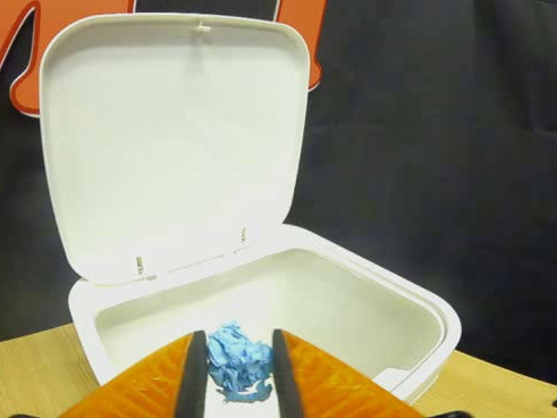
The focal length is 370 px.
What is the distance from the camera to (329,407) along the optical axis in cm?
9.8

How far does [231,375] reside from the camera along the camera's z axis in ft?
0.448

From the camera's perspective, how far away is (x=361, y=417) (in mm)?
91

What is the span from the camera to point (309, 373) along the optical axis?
0.121 meters

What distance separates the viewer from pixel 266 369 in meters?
0.140

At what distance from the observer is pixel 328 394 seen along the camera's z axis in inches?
4.16

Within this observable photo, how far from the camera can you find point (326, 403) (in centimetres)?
10.0

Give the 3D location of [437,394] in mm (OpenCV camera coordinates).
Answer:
(242, 316, 440)

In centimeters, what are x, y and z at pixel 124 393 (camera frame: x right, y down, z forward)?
(-4.8, 7.0, 9.7)

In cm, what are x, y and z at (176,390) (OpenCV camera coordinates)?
(-3.2, 6.9, 10.4)

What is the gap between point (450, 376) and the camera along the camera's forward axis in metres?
0.474

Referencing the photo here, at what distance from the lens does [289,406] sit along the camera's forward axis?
10.1 cm
